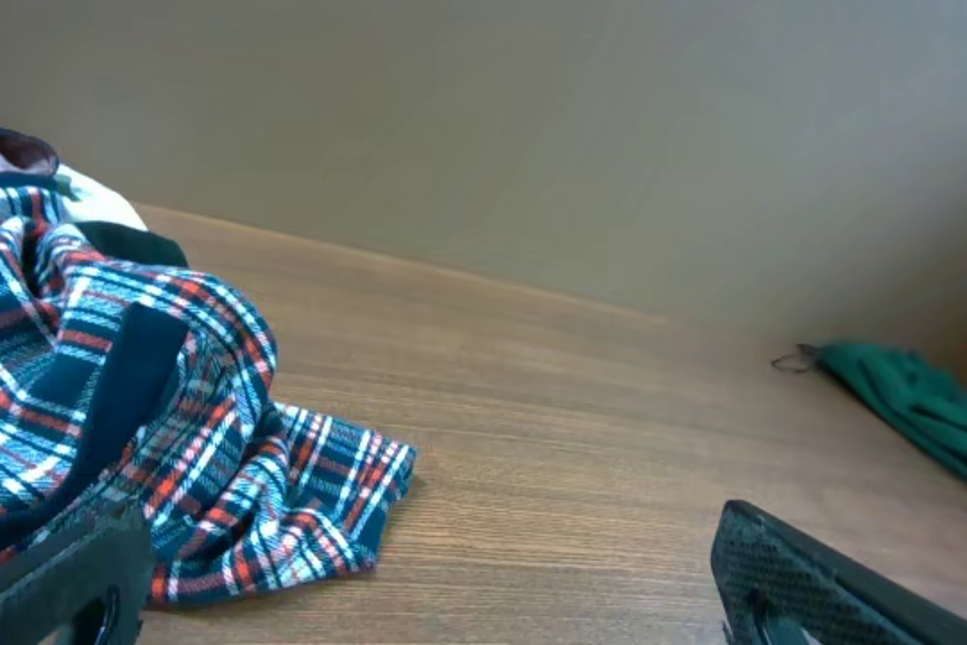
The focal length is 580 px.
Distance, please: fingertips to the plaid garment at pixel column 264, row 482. 0.190m
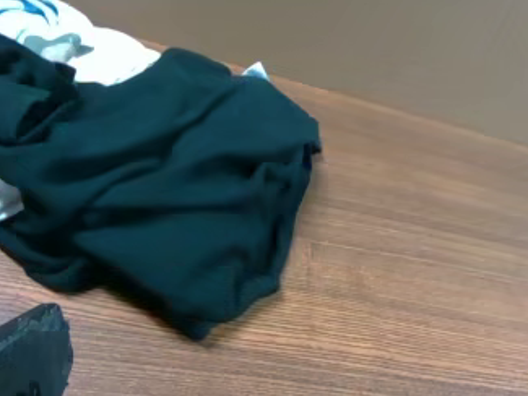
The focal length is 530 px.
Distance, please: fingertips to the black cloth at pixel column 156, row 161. 0.248m
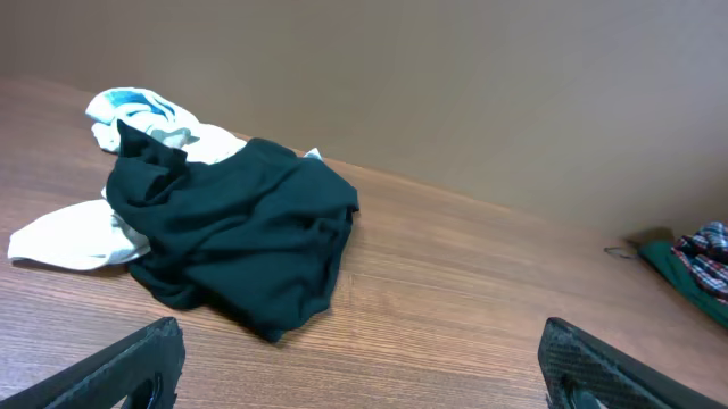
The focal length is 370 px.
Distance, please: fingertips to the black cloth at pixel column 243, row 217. 0.251m
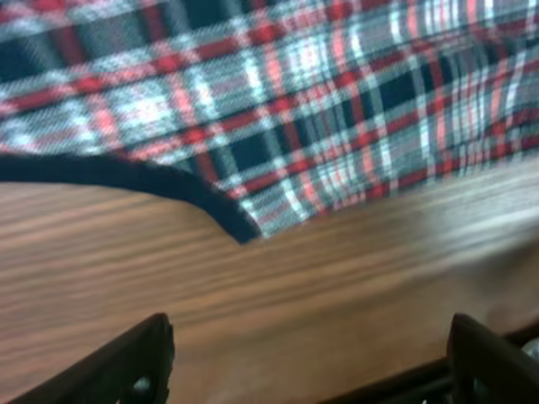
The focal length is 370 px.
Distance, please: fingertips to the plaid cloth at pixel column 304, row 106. 0.134m
